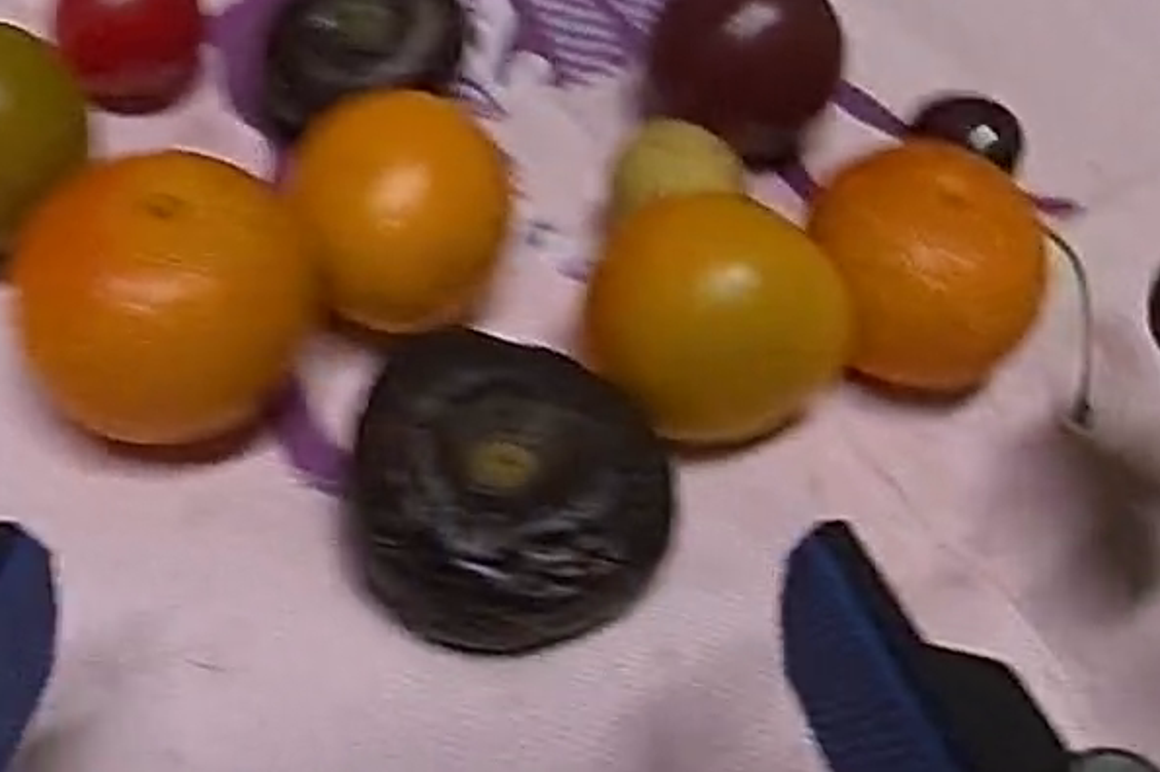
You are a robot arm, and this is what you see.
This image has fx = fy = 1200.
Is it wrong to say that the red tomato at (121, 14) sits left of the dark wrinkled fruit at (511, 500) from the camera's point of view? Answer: no
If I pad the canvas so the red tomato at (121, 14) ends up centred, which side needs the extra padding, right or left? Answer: left
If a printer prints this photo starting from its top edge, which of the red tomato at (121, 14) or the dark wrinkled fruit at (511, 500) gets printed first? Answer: the red tomato
